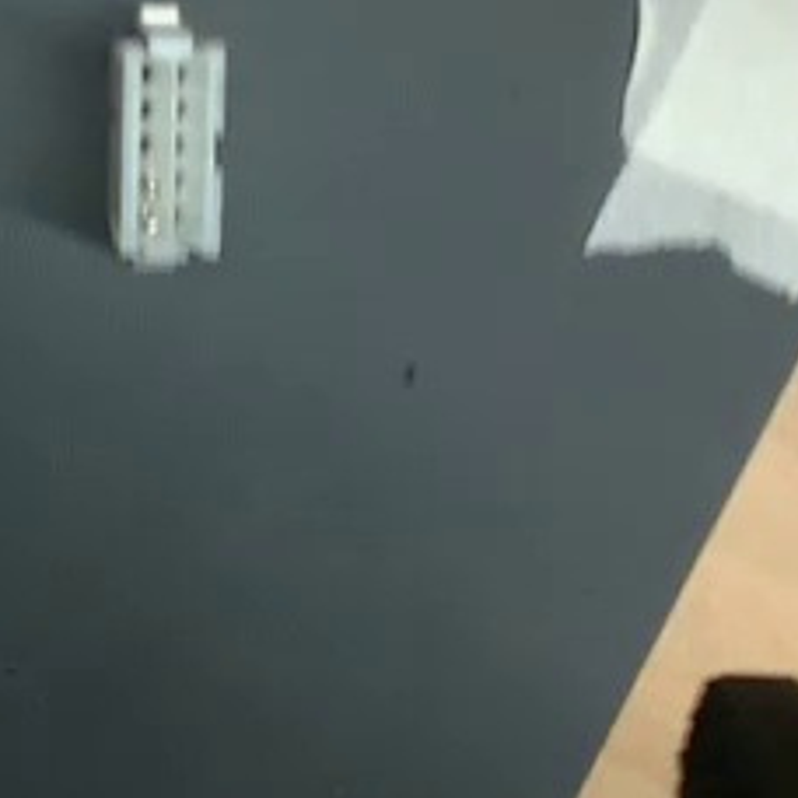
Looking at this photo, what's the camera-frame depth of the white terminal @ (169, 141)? 24.9 cm
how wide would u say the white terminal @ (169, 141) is 1.3 cm
